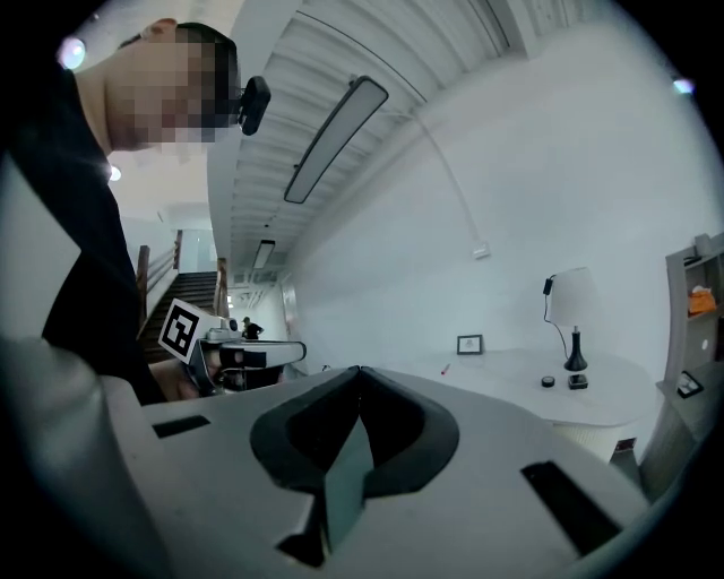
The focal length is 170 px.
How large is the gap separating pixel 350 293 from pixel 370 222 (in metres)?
0.780

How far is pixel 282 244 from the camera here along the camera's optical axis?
3.071 meters

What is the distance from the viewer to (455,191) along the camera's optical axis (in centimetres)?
94.3

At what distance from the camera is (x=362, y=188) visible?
1.644 metres

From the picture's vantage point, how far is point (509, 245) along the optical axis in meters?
0.737

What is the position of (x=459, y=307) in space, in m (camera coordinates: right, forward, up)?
(0.610, 0.978, -0.132)

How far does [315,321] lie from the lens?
257.8cm

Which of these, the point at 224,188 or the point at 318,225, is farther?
the point at 318,225

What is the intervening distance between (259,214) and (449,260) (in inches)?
95.45

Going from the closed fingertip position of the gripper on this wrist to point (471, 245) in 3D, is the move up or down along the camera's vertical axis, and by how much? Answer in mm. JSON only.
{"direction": "up", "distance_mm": 293}

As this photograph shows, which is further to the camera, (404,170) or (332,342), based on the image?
(332,342)

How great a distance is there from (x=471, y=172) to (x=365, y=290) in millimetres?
1282

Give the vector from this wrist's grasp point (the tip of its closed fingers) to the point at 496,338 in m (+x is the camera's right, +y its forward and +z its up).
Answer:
(0.767, 0.695, -0.247)

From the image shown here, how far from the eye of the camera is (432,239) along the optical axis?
110.4cm

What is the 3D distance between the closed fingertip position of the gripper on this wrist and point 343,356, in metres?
2.094

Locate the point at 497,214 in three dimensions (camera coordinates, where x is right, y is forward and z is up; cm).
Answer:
(75.7, 76.9, 40.2)

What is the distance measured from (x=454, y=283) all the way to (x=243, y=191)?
2.335 m

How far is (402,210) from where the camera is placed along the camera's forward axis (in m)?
1.288

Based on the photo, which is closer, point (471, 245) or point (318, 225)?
point (471, 245)

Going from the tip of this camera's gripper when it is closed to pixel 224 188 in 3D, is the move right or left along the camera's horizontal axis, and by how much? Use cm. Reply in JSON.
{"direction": "left", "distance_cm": 153.0}

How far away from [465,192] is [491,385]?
105.4 centimetres

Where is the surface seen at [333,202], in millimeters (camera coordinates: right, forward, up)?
(-378, 2085, 1085)

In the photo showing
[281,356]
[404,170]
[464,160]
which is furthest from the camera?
[404,170]

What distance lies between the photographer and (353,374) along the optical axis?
9.6cm

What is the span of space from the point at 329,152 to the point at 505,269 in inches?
57.00

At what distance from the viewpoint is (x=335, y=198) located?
2.044 metres

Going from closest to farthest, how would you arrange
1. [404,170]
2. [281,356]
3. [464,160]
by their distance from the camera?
1. [281,356]
2. [464,160]
3. [404,170]
